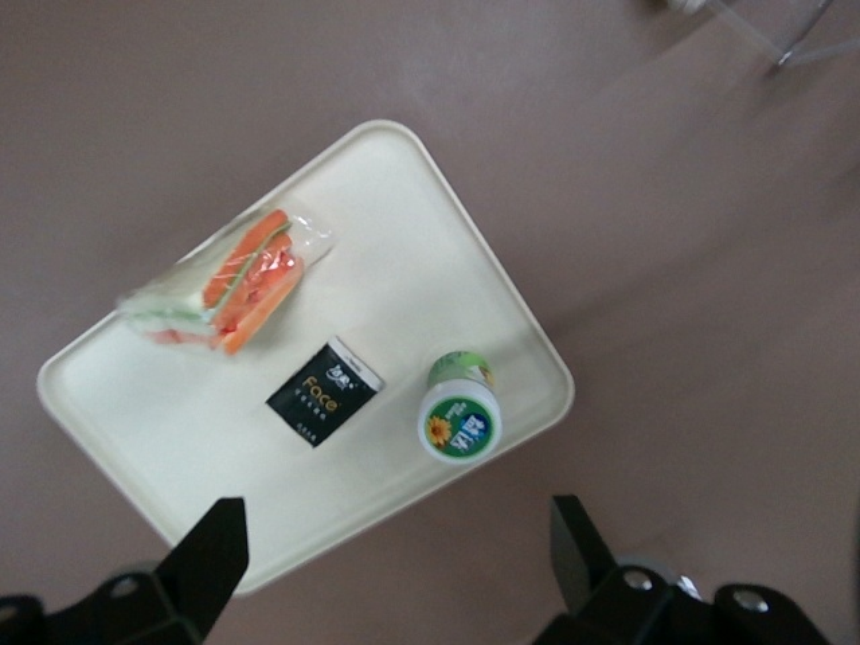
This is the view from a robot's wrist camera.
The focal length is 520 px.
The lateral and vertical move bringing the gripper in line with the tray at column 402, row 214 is 1.6 centimetres to the left and 10.4 centimetres up.
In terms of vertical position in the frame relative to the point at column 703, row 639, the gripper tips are further up.
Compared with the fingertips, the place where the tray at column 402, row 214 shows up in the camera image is higher.
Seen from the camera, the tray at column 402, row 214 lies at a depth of 38.1 centimetres.
